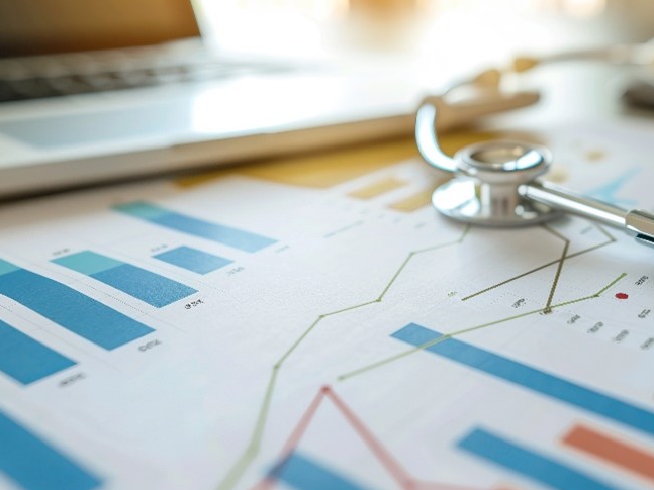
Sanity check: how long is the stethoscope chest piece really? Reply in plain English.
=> Along its longest axis, the stethoscope chest piece measures 45 millimetres.
